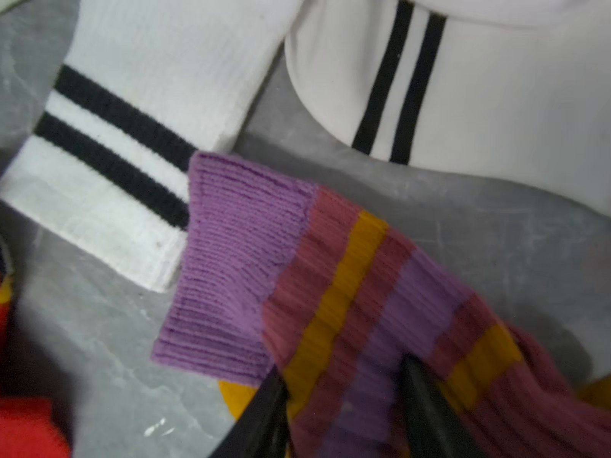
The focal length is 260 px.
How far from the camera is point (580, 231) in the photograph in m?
0.074

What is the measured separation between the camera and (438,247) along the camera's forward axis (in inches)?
3.37

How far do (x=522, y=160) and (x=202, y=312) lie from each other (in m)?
0.116

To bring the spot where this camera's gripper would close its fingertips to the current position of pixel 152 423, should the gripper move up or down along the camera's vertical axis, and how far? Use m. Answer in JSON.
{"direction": "down", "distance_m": 0.028}

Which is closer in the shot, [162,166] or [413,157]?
[413,157]

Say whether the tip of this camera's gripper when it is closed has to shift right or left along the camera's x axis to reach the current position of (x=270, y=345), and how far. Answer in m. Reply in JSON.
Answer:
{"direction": "left", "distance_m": 0.024}

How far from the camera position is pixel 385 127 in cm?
8.2

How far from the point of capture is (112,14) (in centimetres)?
10.0

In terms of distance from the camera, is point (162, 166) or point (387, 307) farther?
point (162, 166)

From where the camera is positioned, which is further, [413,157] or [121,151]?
[121,151]

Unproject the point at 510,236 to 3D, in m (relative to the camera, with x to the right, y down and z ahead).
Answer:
(0.071, 0.002, 0.080)

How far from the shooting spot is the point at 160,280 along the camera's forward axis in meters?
0.103

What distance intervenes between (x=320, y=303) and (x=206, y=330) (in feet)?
0.133

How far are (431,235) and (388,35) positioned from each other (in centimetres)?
6.4

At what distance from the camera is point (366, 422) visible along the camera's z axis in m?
0.080

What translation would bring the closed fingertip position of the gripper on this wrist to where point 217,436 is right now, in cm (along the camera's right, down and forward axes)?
(-5.0, 3.2, 2.0)

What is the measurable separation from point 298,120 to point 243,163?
0.025m

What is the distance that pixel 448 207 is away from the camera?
8.3cm

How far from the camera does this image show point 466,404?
7.5 cm

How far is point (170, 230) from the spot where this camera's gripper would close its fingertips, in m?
0.079

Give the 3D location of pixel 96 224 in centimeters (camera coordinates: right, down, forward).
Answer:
(-7.5, -0.2, 10.5)

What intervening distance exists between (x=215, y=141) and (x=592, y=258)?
13.7cm

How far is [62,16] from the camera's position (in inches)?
4.16

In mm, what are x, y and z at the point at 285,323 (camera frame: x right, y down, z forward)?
(-5, 27, 81)

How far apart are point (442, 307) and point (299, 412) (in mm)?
52
